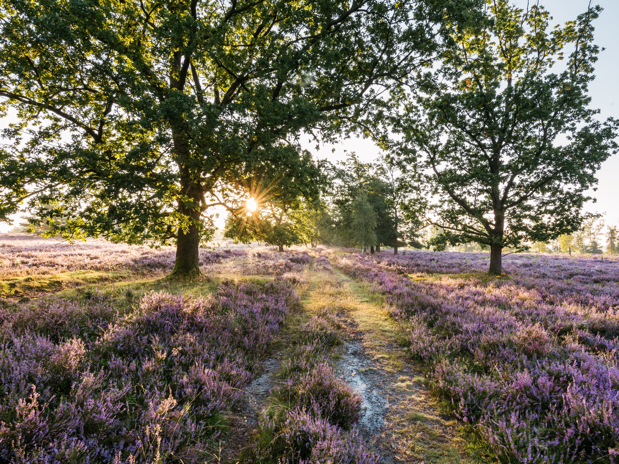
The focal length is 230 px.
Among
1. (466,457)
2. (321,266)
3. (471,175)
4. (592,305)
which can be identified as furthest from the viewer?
(321,266)

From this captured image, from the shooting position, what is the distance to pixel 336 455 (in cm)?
226

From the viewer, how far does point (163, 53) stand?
7.83m

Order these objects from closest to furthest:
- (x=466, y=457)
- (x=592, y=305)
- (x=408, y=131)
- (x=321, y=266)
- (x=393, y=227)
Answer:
(x=466, y=457) < (x=592, y=305) < (x=408, y=131) < (x=321, y=266) < (x=393, y=227)

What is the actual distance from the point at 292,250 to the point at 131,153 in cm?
2804

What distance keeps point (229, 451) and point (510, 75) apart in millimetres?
21622

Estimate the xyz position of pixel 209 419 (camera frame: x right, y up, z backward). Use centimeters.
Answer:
(-121, -230, -290)

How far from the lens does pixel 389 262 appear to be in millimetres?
21862

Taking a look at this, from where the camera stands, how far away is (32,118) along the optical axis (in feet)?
29.5

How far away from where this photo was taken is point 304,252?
31262 millimetres

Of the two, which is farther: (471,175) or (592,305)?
(471,175)

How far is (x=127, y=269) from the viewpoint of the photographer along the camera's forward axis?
45.0 ft

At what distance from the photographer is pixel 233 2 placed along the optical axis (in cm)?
862

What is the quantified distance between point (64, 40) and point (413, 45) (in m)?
10.7

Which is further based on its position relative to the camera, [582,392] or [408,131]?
[408,131]

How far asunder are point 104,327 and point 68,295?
4.25 meters

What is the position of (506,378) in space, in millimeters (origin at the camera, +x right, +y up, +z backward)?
(3059, -2263, -3452)

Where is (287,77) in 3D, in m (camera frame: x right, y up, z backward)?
(-0.71, 5.15, -7.81)

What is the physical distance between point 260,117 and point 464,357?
797 cm

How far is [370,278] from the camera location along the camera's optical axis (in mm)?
13397

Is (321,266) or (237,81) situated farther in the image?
(321,266)

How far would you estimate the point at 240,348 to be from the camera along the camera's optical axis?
4588 mm

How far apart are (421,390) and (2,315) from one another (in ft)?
26.5
